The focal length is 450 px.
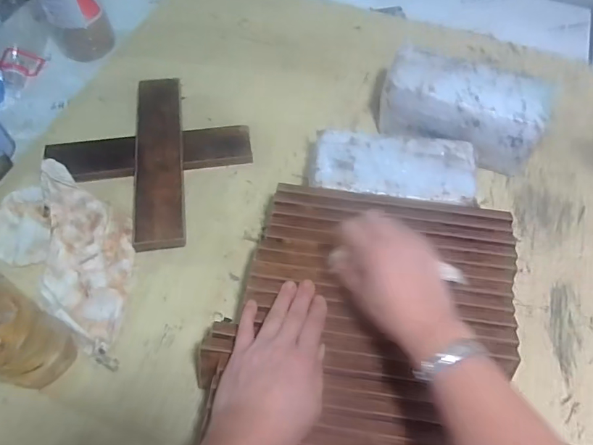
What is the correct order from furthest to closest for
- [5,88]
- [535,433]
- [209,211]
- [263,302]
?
[5,88], [209,211], [263,302], [535,433]

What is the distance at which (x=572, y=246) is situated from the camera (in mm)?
586

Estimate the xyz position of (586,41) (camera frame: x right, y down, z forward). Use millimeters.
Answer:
(538, -335, 831)

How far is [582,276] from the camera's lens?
22.15 inches

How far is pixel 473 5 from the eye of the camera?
88.6 cm

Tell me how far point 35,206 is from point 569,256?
682mm

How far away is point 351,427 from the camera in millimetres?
414

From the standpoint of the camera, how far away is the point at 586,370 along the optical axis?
1.635 feet

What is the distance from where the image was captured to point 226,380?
0.406 meters

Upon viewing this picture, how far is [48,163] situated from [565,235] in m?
0.679

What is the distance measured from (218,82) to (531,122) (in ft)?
1.489

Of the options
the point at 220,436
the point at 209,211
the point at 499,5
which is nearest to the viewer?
the point at 220,436

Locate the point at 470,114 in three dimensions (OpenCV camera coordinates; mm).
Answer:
(225, -139, 581)

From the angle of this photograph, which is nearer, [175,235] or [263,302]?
[263,302]

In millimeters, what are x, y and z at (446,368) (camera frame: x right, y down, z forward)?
(114, 111, 340)

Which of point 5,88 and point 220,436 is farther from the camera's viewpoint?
point 5,88

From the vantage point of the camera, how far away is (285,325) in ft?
1.409

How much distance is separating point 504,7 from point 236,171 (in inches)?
26.35

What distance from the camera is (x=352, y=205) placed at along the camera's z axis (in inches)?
20.57

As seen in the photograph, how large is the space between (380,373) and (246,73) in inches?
20.25

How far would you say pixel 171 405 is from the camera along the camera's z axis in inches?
18.63

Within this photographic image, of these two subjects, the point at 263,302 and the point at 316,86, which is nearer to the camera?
the point at 263,302

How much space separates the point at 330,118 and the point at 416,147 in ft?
0.546
